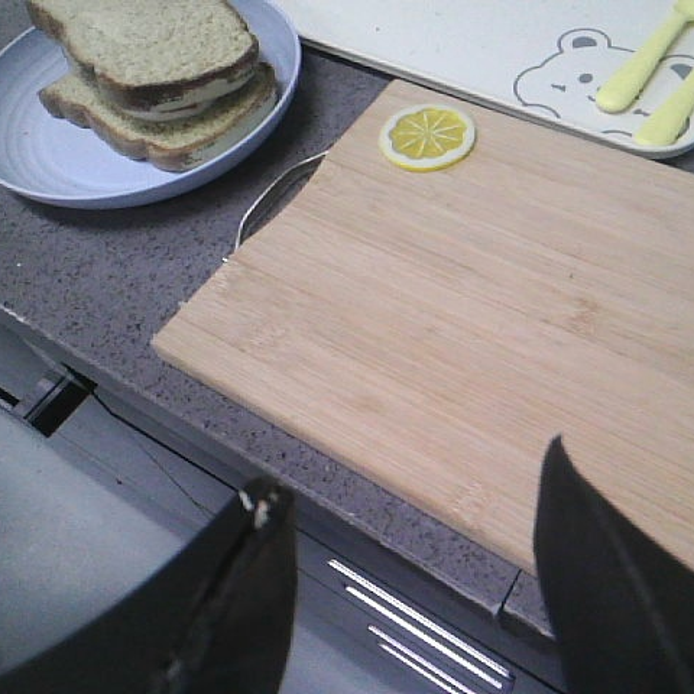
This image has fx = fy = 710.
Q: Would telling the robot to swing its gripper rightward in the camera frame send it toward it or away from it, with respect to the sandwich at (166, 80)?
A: Away from it.
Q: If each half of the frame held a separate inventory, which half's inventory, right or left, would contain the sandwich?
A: Left.
